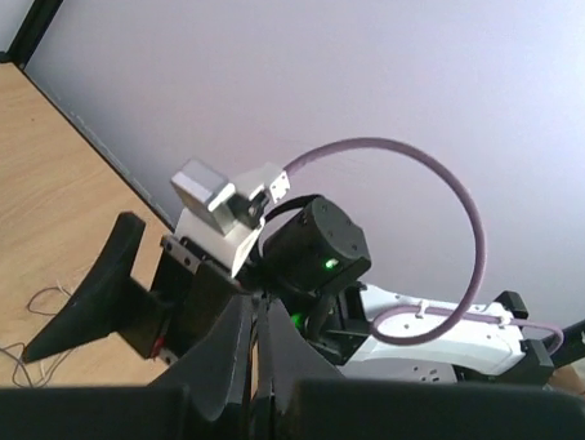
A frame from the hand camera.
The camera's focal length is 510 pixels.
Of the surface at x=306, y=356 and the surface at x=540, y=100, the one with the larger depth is the surface at x=540, y=100.
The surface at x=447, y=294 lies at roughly 89.6 centimetres from the camera.
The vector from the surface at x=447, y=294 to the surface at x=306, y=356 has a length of 85.2 centimetres.
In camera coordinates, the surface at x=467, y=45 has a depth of 74.2 centimetres.
